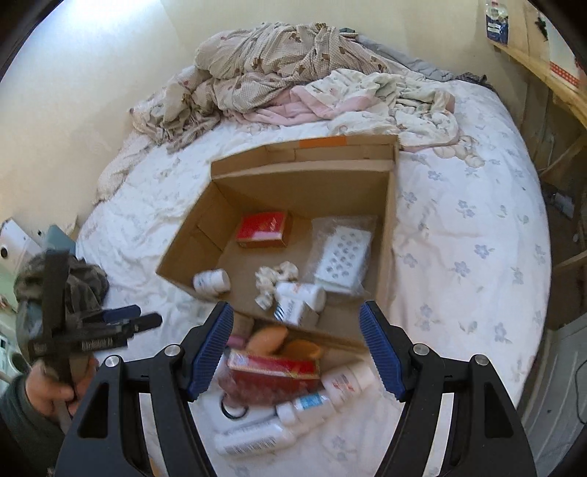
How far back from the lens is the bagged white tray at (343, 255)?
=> 28.5 centimeters
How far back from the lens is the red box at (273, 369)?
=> 19.4 centimeters
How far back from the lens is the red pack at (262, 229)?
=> 35.1 centimeters
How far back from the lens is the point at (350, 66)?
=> 53.8 centimeters
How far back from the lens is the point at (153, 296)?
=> 37.8 centimeters
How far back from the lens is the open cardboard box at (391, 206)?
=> 21.0 centimeters
